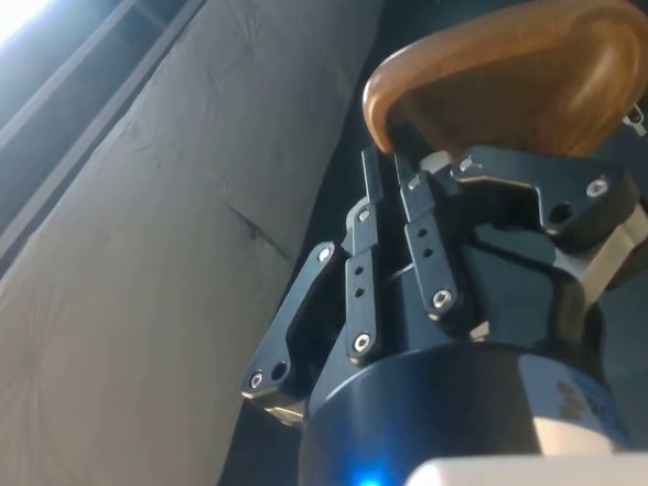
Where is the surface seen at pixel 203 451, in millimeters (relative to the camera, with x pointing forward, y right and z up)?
(1948, -351, -607)

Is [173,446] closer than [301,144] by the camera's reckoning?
Yes

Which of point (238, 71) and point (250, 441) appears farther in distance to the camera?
point (238, 71)

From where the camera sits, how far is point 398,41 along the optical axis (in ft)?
9.991

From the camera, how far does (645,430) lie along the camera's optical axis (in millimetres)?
1051

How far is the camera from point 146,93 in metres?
2.141

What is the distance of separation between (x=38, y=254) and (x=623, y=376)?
1.392 m

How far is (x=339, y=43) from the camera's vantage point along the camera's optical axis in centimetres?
303.9

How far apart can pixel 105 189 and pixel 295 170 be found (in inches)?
33.26

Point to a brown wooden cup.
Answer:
[516, 75]

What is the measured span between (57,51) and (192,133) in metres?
0.467

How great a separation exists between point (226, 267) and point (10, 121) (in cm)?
76.2

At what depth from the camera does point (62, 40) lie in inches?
80.37

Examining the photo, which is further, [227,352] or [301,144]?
[301,144]

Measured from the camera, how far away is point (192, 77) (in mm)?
2314

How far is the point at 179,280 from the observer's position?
204.5 centimetres

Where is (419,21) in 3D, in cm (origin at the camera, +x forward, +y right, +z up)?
(301.9, 42.5, 98.8)

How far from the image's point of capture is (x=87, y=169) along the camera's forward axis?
191.4 cm
